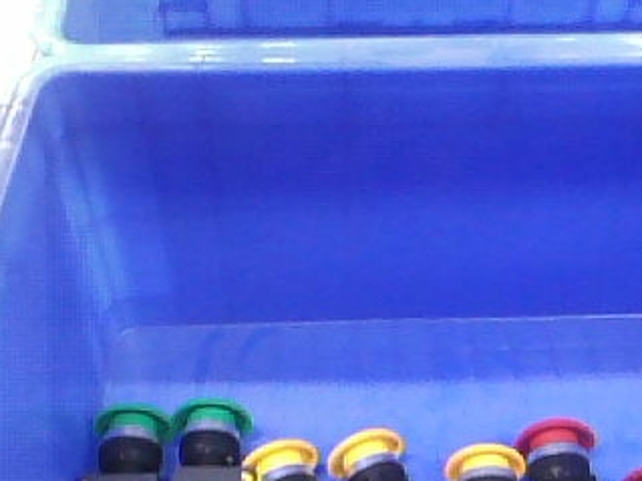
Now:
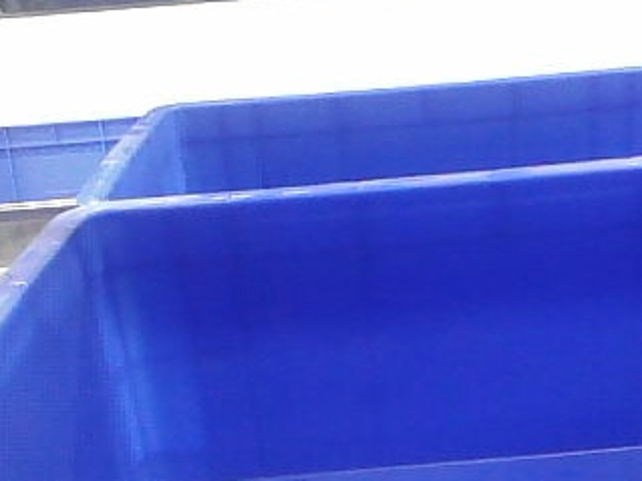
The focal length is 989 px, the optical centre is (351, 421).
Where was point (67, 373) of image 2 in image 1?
[37, 286]
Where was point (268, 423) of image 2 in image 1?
[239, 278]
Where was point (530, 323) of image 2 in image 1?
[514, 204]
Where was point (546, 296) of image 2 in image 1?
[535, 180]
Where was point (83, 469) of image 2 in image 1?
[58, 373]
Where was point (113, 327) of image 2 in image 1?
[78, 191]
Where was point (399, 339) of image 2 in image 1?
[378, 211]
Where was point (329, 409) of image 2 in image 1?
[301, 269]
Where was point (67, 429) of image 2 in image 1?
[41, 348]
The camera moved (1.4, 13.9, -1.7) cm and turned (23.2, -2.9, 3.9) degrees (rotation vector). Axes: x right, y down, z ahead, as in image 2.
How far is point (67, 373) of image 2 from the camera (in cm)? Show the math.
In image 1: (37, 286)
Lens distortion: small
Corrected for the turn = (37, 286) rotated by (-23.2, 2.9, -3.9) degrees = (88, 714)
Disparity in y = 714 - 373 = 341 px
Pixels from centre = 714 - 421 = 293 px
Depth = (focal length * move down - pixels from centre * move ahead) / disparity = (989 * 13.9 - 293 * (-1.7)) / 341 = (13747.1 - (-498.1)) / 341 = 14245.2 / 341 = 41.8 cm
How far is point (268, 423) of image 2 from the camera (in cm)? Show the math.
In image 1: (239, 278)
Lens distortion: small
Corrected for the turn = (239, 278) rotated by (-23.2, 2.9, -3.9) degrees = (292, 692)
Disparity in y = 692 - 423 = 269 px
Pixels from centre = 692 - 421 = 271 px
Depth = (focal length * move down - pixels from centre * move ahead) / disparity = (989 * 13.9 - 271 * (-1.7)) / 269 = (13747.1 - (-460.7)) / 269 = 14207.8 / 269 = 52.8 cm
